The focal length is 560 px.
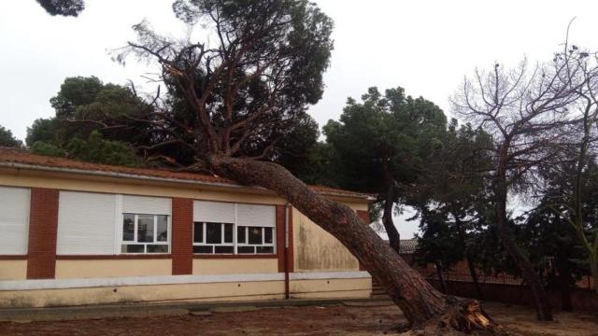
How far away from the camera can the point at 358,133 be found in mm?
27438

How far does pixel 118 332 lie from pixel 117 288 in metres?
3.64

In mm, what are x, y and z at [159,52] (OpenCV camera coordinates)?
(-5461, -4512, 21859)

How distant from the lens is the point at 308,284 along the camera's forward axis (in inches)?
741

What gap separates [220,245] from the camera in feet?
56.7

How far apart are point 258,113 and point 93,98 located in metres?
13.4

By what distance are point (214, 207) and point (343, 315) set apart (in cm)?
508

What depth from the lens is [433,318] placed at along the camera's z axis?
1088cm

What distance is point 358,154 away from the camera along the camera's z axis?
27562 mm

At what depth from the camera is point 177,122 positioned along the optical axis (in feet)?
76.6

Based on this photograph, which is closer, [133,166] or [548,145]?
[548,145]

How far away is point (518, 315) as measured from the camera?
17.5 meters

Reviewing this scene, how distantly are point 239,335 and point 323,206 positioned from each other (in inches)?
145

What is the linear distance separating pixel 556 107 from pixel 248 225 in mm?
9656

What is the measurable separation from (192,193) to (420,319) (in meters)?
8.18

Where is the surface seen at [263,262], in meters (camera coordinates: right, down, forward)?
(-1.16, 3.06, 18.03)

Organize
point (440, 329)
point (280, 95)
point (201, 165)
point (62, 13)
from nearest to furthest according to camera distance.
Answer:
point (440, 329)
point (62, 13)
point (201, 165)
point (280, 95)

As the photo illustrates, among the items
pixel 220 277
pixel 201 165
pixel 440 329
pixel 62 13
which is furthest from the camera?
pixel 201 165

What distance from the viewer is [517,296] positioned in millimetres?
21188

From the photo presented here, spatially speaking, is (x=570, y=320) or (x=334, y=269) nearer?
(x=570, y=320)

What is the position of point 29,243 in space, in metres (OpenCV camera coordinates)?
(-6.52, 1.82, 13.52)

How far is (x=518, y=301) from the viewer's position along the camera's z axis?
69.2 ft
